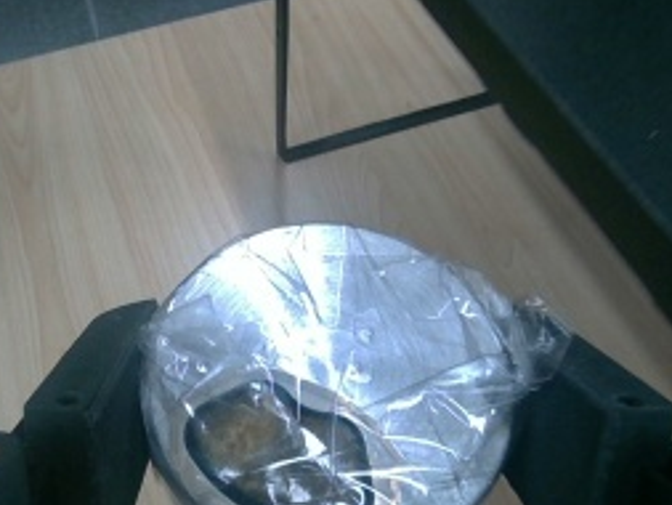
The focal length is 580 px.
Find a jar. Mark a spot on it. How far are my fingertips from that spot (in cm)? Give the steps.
Where the fingertips would meet: at (313, 338), depth ≈ 11.2 cm
Jar: at (330, 394), depth ≈ 8.3 cm
Ahead = object depth − fingertip depth = 8.3 − 11.2 = -2.9 cm
Right of the fingertips ≈ 0.0 cm
Down from the fingertips ≈ 0.6 cm
Total distance = √(ahead² + right² + down²) = √((-2.9)² + 0.0² + 0.6²) = 3.0 cm
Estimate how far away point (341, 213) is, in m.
0.478
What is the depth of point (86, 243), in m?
0.473
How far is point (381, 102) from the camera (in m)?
0.539
